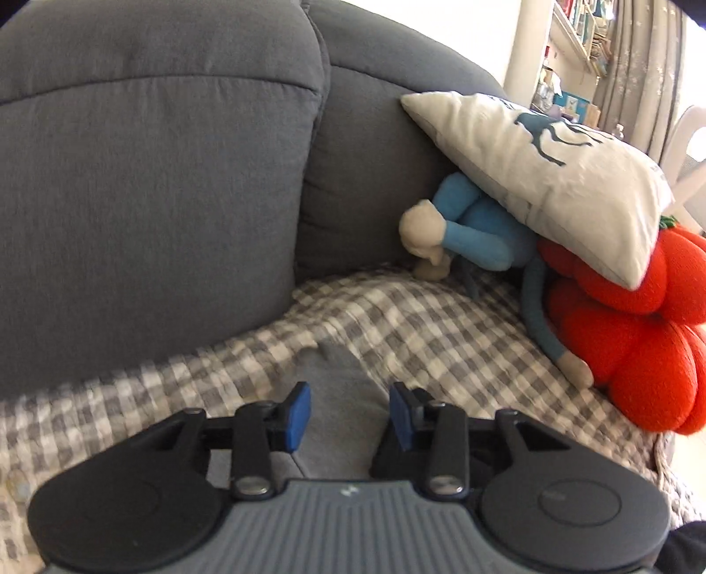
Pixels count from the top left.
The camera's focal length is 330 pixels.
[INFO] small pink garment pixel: not in this picture
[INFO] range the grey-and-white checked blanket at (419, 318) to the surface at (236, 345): 0.19 m
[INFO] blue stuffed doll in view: true
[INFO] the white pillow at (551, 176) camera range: 0.30 m
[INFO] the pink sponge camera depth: pink sponge not found
